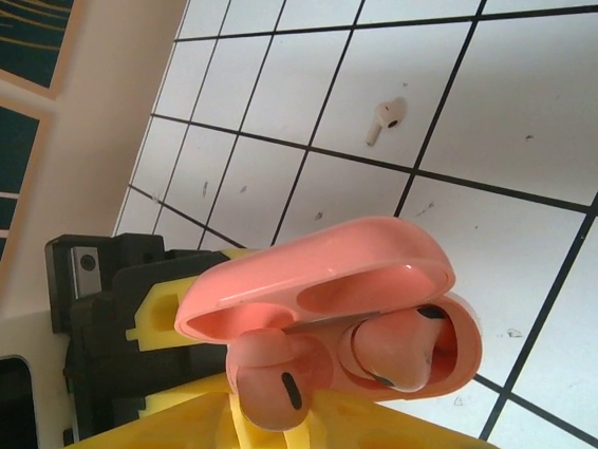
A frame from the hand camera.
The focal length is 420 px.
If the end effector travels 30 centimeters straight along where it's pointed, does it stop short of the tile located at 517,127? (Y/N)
N

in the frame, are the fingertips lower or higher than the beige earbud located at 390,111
lower

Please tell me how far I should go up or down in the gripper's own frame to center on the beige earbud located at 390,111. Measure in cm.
up 3.5 centimeters

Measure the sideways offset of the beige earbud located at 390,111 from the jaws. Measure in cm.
right 8.7 centimeters

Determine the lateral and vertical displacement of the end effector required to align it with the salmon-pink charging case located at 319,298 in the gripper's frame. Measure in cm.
right 1.1 centimeters / up 2.3 centimeters

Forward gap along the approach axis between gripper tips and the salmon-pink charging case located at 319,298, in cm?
~1.1 centimeters

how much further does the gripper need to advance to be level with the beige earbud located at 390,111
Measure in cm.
~23.4 centimeters

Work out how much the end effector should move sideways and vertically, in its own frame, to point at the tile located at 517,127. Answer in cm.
right 14.1 centimeters / up 3.5 centimeters

